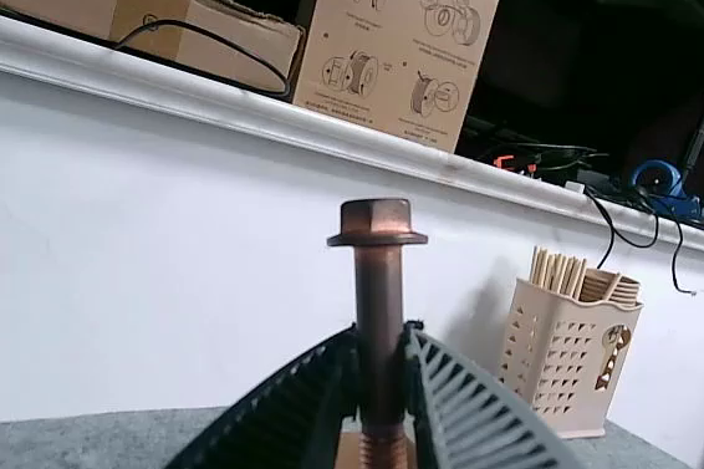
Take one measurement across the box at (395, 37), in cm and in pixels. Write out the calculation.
Physical span ≈ 20.8 cm
Edges: (300, 10), (479, 62)
Span in pixels = √((479 − 300)² + (62 − 10)²) = 186 px
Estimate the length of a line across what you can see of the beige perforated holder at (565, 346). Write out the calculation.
Physical span ≈ 14.4 cm
Edges: (504, 345), (619, 375)
Span in pixels = √((619 − 504)² + (375 − 345)²) = 119 px
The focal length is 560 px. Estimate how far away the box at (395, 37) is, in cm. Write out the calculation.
Depth = focal length × physical span / span in pixels = 560 × 20.8 / 186 = 62.6 cm
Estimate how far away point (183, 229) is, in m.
0.468
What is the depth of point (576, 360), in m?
0.623
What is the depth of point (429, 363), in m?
0.109
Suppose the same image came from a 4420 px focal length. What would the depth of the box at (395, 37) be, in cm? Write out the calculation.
Depth = focal length × physical span / span in pixels = 4420 × 20.8 / 186 = 494.3 cm
